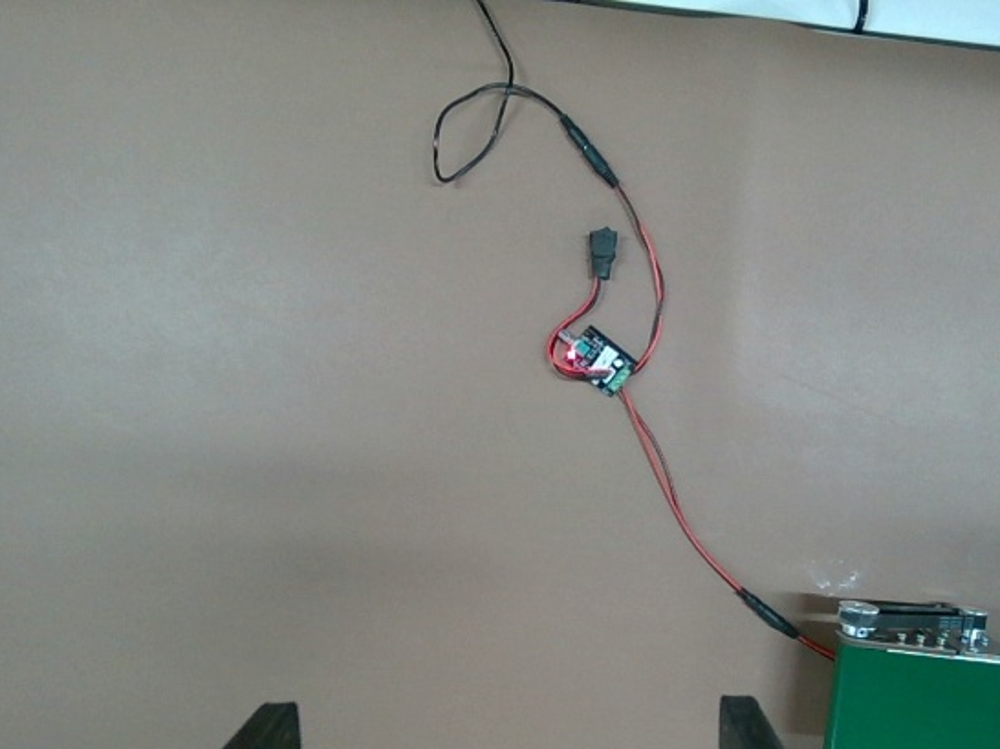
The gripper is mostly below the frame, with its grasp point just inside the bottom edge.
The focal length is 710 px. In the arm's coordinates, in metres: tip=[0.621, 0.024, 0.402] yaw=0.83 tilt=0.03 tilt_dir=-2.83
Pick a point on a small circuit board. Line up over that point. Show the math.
Small circuit board: pixel (596, 352)
Where the gripper would land: (558, 486)
Gap right in the image ≈ 0.030 m
Gap up in the image ≈ 0.106 m
Image right, in the arm's axes = (cos(yaw), sin(yaw)) = (cos(0.83), sin(0.83)) = (0.675, 0.738)
Image up, in the arm's axes = (-sin(yaw), cos(yaw)) = (-0.738, 0.675)
Move = gap right * image right + gap up * image up = 0.030 * (0.675, 0.738) + 0.106 * (-0.738, 0.675) = (-0.058, 0.094) m
Target = tip + move = (0.621, 0.024) + (-0.058, 0.094) = (0.563, 0.118) m
Distance to move = sqrt((-0.058)^2 + 0.094^2) = 0.110 m
Already lined up (within 0.02 m)? 0.110 >= 0.02, so no
